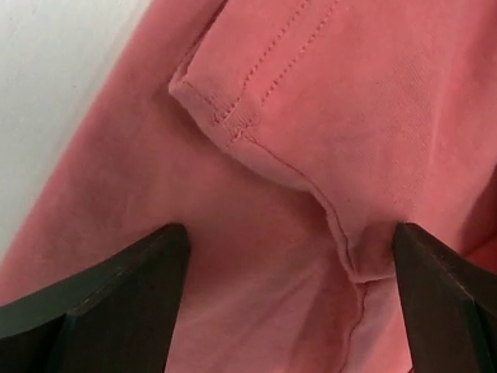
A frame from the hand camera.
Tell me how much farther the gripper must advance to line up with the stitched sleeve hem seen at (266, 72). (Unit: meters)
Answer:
approximately 0.016m
